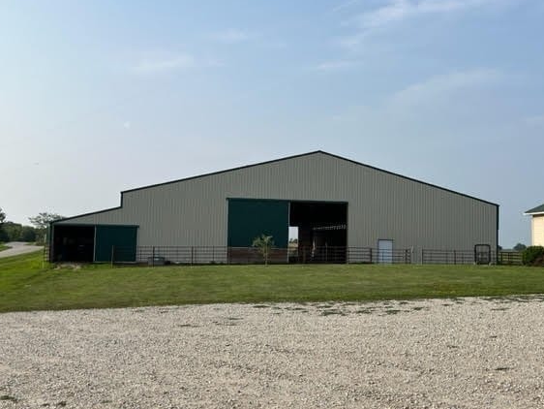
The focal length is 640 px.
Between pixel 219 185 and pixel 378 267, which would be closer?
pixel 378 267

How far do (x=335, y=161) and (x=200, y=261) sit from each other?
996cm

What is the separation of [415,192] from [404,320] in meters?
27.3

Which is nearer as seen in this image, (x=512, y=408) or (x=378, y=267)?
(x=512, y=408)

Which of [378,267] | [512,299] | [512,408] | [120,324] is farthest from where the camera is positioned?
[378,267]

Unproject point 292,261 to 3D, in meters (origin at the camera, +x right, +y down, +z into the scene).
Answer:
(1.28, 3.49, 39.52)

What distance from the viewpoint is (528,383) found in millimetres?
7223

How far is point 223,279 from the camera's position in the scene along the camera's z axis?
23.8m

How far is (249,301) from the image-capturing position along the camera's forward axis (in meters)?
16.6

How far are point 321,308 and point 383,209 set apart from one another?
80.6 feet

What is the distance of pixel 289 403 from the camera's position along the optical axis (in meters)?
6.66

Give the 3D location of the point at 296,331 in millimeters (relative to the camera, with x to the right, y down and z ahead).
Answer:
(436, 2247, 11337)

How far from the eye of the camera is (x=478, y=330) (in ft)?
36.0

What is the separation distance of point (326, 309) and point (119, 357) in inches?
245

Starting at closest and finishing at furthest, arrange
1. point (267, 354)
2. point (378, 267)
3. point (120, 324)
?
point (267, 354), point (120, 324), point (378, 267)

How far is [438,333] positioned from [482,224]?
30.6 m

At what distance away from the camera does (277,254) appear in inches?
1460

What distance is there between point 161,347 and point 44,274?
2192 cm

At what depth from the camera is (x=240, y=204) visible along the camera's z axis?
3724cm

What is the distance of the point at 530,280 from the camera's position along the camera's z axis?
21324mm

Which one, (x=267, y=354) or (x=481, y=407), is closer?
(x=481, y=407)

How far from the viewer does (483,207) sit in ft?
130

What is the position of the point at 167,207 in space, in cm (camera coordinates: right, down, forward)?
(-590, 19, 3644)
